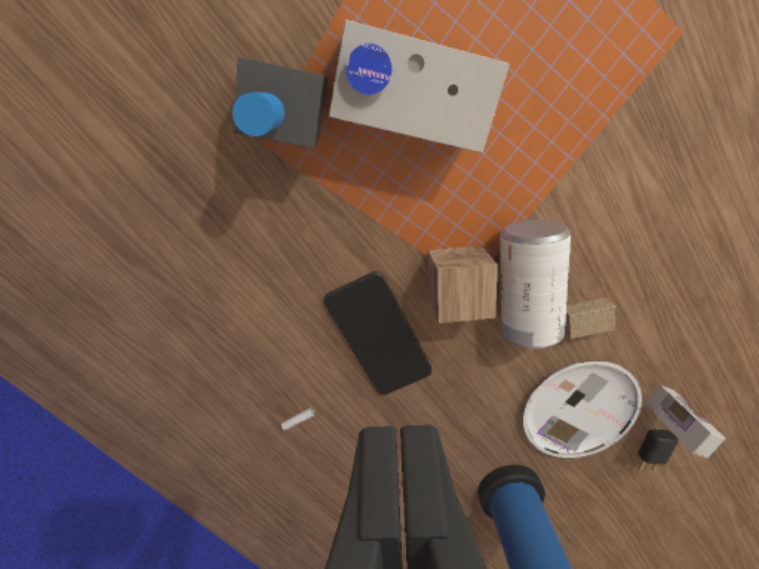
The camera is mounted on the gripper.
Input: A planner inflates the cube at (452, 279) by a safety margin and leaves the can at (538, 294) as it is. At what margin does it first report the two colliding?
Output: 1.2 centimeters
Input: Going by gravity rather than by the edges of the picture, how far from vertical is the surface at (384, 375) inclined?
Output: 90 degrees
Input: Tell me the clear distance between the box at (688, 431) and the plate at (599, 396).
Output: 1.4 centimeters
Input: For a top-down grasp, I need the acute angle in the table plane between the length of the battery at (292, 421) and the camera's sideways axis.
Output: 31 degrees
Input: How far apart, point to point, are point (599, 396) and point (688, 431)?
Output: 9.7 centimeters
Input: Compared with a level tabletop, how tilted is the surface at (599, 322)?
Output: 0 degrees
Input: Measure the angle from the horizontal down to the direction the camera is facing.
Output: 66 degrees
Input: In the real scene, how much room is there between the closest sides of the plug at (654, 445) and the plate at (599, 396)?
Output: 3.3 centimeters
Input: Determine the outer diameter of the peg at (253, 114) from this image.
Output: 2.8 centimeters
